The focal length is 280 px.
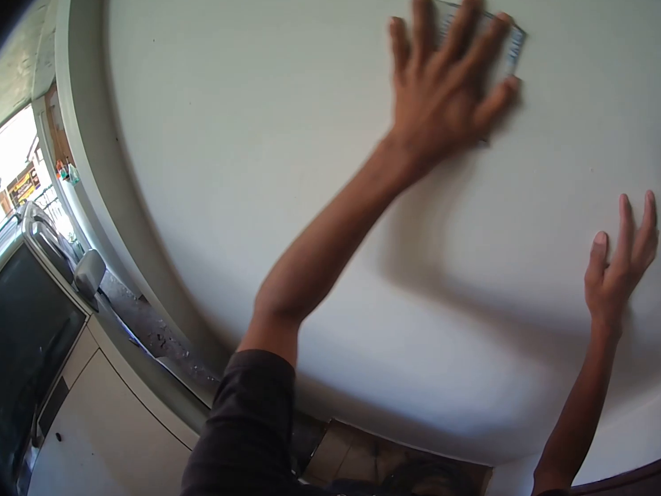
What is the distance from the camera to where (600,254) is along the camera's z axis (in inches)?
7.60

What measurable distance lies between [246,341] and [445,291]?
0.899 ft

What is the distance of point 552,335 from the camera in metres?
0.295

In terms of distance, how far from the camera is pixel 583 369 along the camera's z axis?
8.42 inches

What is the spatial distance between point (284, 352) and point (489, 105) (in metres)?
0.308

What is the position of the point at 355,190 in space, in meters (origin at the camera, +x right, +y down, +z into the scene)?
(0.024, -0.056, 0.262)

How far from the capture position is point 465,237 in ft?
0.993

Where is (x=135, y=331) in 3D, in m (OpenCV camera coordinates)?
(-2.110, 0.832, 2.276)

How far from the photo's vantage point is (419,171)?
23.8 cm

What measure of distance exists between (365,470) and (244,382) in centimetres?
141.8

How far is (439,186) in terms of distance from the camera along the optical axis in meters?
0.284

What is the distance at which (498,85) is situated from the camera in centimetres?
17.7

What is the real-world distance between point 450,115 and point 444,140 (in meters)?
0.025

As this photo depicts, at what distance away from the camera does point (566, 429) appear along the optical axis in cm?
20.0

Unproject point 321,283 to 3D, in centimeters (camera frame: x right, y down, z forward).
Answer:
(-1.0, 3.9, 29.9)

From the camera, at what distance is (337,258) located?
29.3cm
